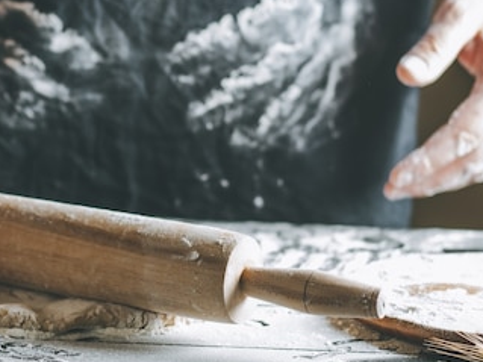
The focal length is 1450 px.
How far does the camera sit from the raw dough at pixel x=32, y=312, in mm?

893 millimetres

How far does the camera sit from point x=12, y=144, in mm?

1228 millimetres

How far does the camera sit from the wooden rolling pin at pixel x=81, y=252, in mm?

901 millimetres

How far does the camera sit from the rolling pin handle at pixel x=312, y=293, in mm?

833 millimetres

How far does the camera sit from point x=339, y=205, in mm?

1249 millimetres

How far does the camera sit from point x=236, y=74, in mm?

1220 millimetres

